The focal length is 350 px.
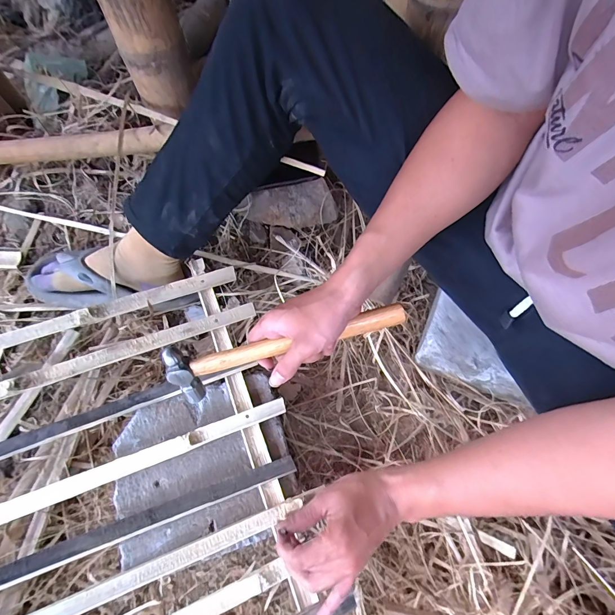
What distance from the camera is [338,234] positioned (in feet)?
2.25

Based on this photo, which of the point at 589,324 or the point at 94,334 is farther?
the point at 94,334

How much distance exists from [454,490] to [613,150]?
29.2 cm

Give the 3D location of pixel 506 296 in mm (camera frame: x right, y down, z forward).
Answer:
(213, -12, 371)

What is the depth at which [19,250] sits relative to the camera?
64.3 cm

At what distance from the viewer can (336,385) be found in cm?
56.2

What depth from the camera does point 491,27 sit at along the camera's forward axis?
249 mm

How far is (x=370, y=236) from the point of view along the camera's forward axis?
1.104 ft

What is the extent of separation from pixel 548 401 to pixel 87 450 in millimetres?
579

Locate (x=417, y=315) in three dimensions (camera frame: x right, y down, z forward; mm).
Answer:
(189, 14, 595)

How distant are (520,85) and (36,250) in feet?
2.57

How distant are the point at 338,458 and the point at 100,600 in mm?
309

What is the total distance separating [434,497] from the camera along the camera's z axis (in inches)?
12.93

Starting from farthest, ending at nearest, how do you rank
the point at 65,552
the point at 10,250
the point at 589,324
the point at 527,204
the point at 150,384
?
the point at 10,250, the point at 150,384, the point at 65,552, the point at 527,204, the point at 589,324

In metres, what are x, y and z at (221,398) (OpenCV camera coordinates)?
(-0.117, 0.123, 0.466)

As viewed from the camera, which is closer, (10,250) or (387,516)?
(387,516)

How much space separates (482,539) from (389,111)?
1.652 feet

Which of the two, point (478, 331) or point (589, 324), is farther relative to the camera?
point (478, 331)

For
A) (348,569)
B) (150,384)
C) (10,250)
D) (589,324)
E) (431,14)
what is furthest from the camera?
(10,250)

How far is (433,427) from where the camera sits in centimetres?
49.4

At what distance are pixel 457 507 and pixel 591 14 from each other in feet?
1.22

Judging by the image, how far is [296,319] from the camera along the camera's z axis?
344 mm

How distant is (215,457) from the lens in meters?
0.43
